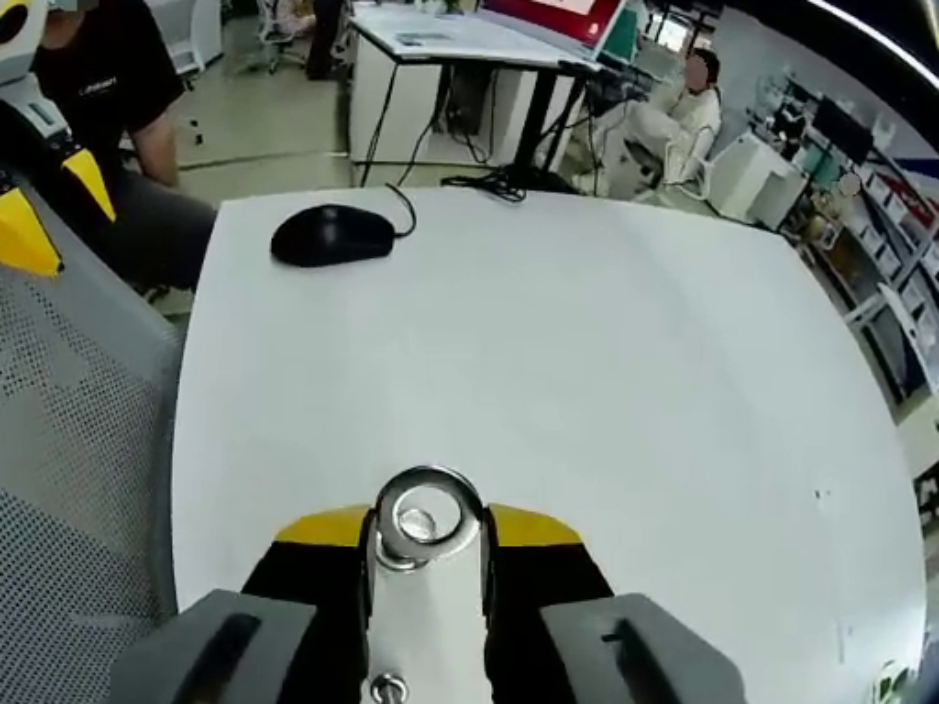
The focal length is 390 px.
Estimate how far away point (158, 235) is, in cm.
56.6
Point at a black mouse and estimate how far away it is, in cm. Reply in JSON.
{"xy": [321, 235], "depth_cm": 32.2}
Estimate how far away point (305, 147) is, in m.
2.036
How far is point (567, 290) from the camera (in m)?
0.354
